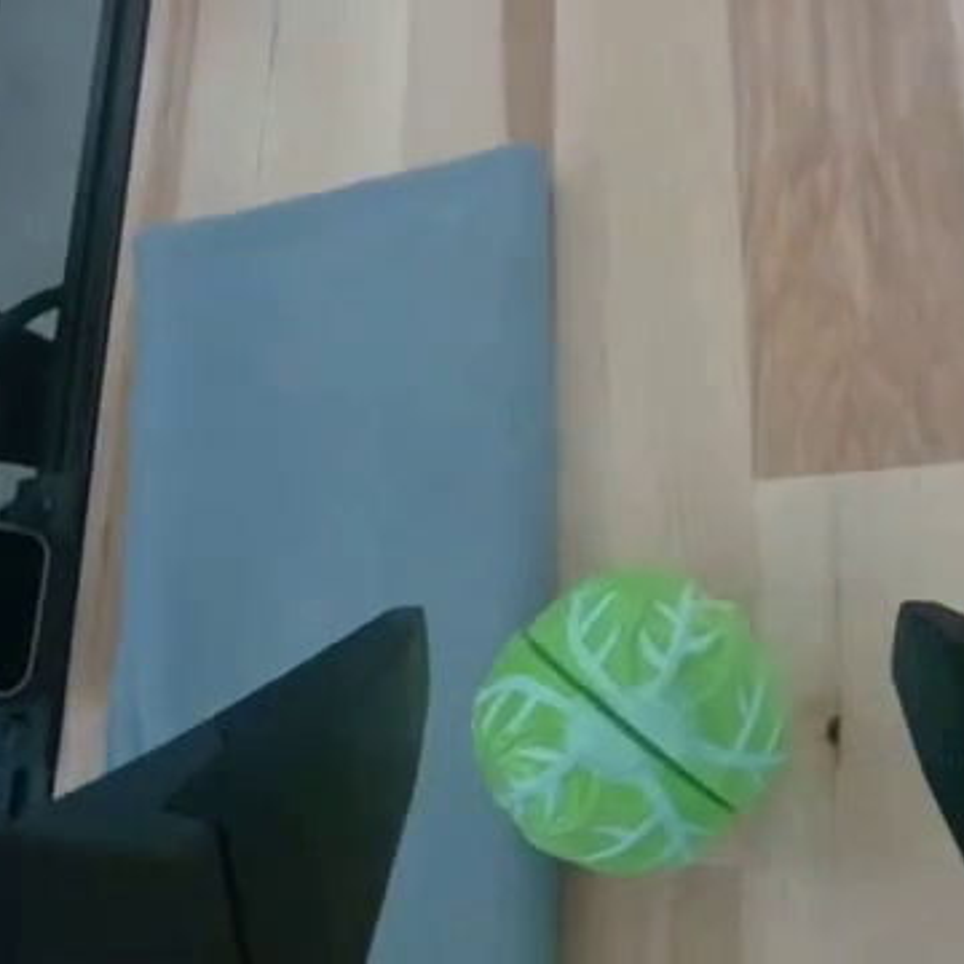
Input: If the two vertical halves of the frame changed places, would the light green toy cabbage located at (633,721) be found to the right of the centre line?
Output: No.
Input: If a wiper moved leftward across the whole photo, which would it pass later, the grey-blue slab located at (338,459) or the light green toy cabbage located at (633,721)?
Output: The grey-blue slab.
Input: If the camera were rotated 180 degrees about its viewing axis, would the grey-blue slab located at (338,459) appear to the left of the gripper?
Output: No.
